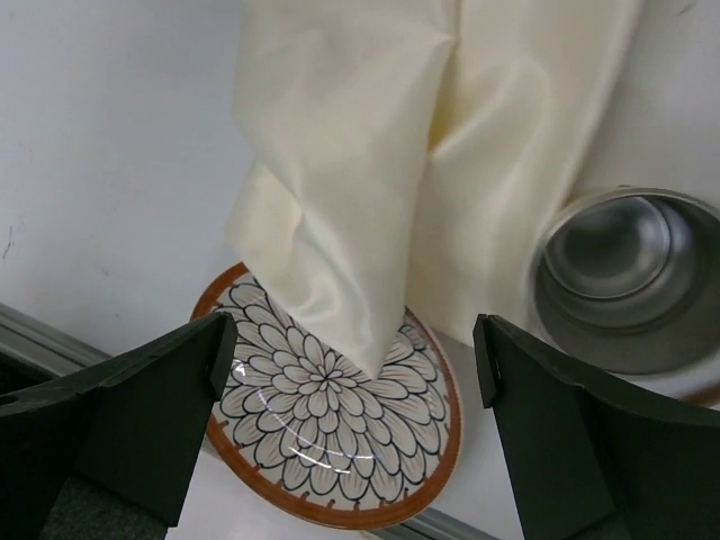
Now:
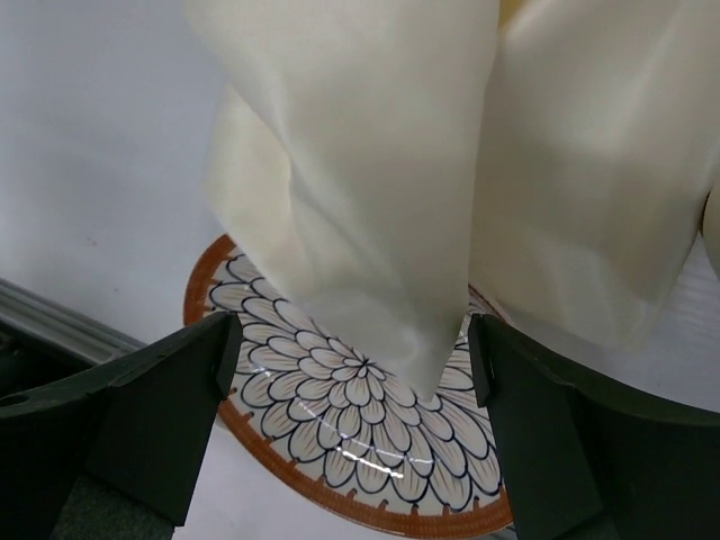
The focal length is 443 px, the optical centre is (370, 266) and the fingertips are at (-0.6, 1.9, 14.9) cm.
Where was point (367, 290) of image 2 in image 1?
[340, 304]
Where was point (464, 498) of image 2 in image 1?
[396, 492]
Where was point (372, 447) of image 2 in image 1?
[326, 454]
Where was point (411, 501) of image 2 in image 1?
[354, 499]
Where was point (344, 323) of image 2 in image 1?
[319, 325]
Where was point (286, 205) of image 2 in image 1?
[288, 245]
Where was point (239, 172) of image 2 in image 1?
[256, 220]
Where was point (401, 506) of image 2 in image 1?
[345, 504]
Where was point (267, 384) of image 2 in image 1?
[243, 397]
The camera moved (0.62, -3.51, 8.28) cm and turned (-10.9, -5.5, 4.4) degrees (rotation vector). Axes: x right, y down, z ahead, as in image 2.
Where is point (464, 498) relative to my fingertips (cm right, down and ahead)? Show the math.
Match in image 1: (396, 492)
Lens distortion: small
Corrected for the turn = (396, 492) rotated by (10.9, 5.5, -4.4) degrees = (449, 392)
Shift in y = 392 − 498 = -106 px
Pixels from centre = 392 − 266 = 126 px
Depth = (focal length × move down − pixels from centre × move ahead) ÷ shift = (443 × (-3.51) − 126 × 8.28) ÷ (-106) = (-1554.93 − 1043.28) ÷ (-106) = -2598.21 ÷ (-106) = 24.5 cm
Right of the camera = (x − centre x) × depth ÷ focal length = (464 − 370) × 24.5 ÷ 443 = 5.2 cm
Down from the camera = (y − centre y) × depth ÷ focal length = (498 − 266) × 24.5 ÷ 443 = 12.8 cm
Offset = (right, down, depth) − fingertips = (5.2, 12.8, 24.5) − (-0.6, 1.9, 14.9) = (5.8, 10.9, 9.6) cm
Between the fingers? no
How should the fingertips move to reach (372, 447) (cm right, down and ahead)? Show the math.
Match in image 1: (326, 454)
Lens distortion: small
Corrected for the turn = (326, 454) rotated by (10.9, 5.5, -4.4) degrees = (381, 362)
Shift in y = 362 − 447 = -85 px
Pixels from centre = 362 − 266 = 96 px
Depth = (focal length × move down − pixels from centre × move ahead) ÷ shift = (443 × (-3.51) − 96 × 8.28) ÷ (-85) = (-1554.93 − 794.88) ÷ (-85) = -2349.81 ÷ (-85) = 27.6 cm
Right of the camera = (x − centre x) × depth ÷ focal length = (372 − 370) × 27.6 ÷ 443 = 0.1 cm
Down from the camera = (y − centre y) × depth ÷ focal length = (447 − 266) × 27.6 ÷ 443 = 11.3 cm
Offset = (right, down, depth) − fingertips = (0.1, 11.3, 27.6) − (-0.6, 1.9, 14.9) = (0.7, 9.4, 12.7) cm
Between the fingers? no
